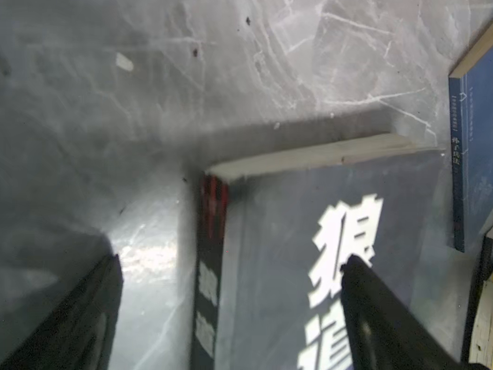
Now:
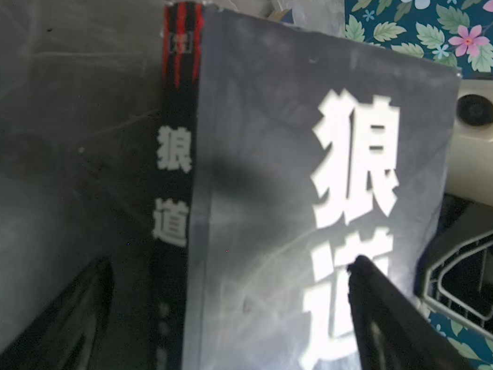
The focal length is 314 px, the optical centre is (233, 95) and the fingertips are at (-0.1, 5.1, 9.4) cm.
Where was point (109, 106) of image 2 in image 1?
[357, 80]
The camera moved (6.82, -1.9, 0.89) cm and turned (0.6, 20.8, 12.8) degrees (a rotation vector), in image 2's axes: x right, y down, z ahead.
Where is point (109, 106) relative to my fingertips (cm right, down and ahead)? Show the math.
Same point in image 1: (357, 80)
Lens distortion: small
Without the rotation = (357, 80) rotated by (-0.6, -20.8, -12.8) degrees = (232, 71)
Shift in x = 232 − 109 = 123 px
Pixels from centre = 232 − 233 = -1 px
Depth = (focal length × move right − pixels from centre × move ahead) / shift = (314 × 6.82 − (-1) × 0.89) / 123 = (2141.48 − (-0.89)) / 123 = 2142.37 / 123 = 17.4 cm
Right of the camera = (x − centre x) × depth / focal length = (109 − 233) × 17.4 / 314 = -6.9 cm
Down from the camera = (y − centre y) × depth / focal length = (106 − 95) × 17.4 / 314 = 0.6 cm
From the fingertips = (right, down, depth) − fingertips = (-6.9, 0.6, 17.4) − (-0.1, 5.1, 9.4) = (-6.8, -4.5, 8.0) cm
Would closing now pinch that exact spot? no
